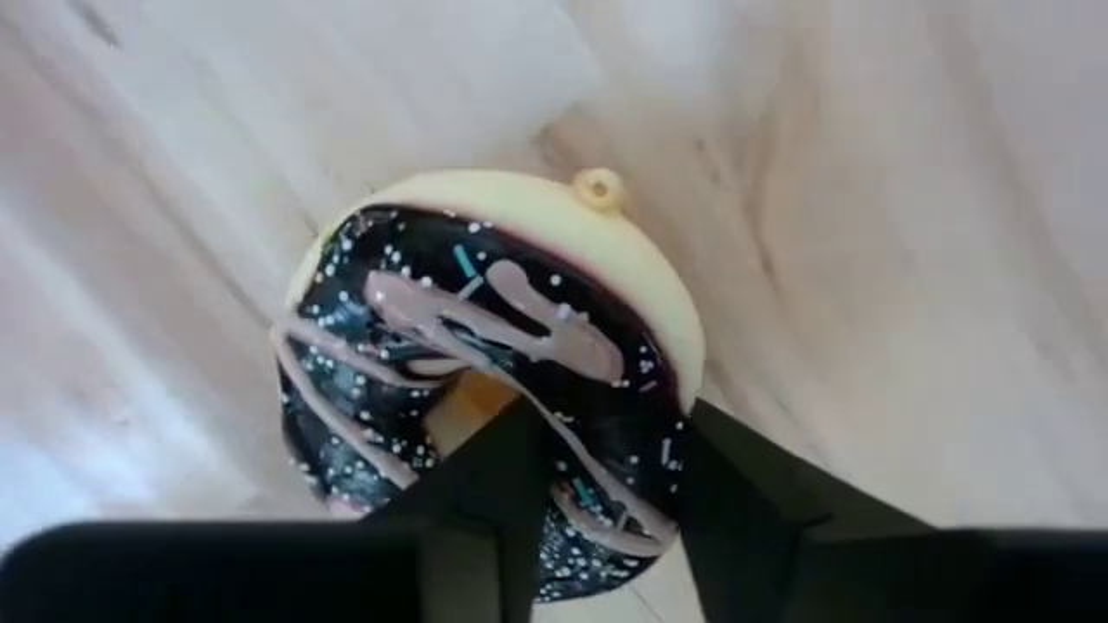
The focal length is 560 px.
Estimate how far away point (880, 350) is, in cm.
12.2
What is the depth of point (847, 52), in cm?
10.7
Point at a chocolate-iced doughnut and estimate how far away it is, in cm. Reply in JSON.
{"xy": [487, 274], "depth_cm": 8.5}
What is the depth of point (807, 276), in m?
0.119
